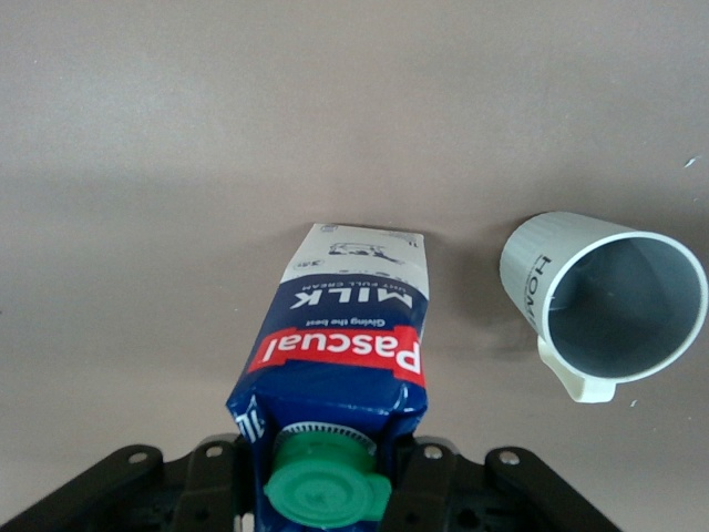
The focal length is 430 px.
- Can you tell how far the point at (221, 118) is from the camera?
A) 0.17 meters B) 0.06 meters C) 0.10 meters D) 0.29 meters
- D)
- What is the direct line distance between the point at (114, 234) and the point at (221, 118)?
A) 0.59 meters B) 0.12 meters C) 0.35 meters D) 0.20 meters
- B)
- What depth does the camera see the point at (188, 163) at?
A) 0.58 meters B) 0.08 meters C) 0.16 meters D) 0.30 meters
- D)
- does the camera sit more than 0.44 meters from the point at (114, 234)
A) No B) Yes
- A)
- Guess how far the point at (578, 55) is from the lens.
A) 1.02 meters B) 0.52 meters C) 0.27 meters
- C)
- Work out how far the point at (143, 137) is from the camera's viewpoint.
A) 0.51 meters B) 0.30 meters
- B)
